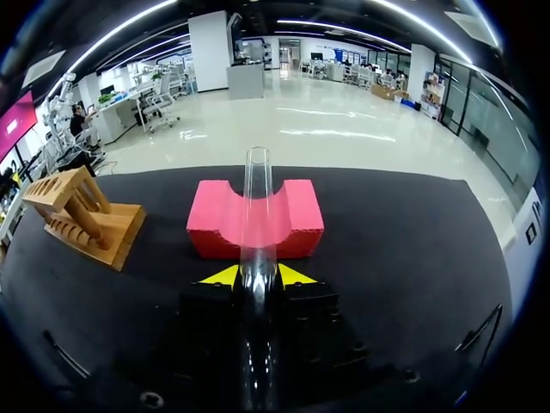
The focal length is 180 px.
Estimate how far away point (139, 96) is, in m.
2.25
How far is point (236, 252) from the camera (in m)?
0.12
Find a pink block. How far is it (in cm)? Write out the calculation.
Pixel: (215, 223)
Endpoints: (188, 220), (321, 219)
Span in the image = sqrt((321 - 188)^2 + (220 - 219)^2) = 133 px
Physical span ≈ 7.9 cm
Depth = focal length * physical span / span in the image = 180 * 7.9 / 133 = 10.7 cm
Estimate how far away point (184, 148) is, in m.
1.93
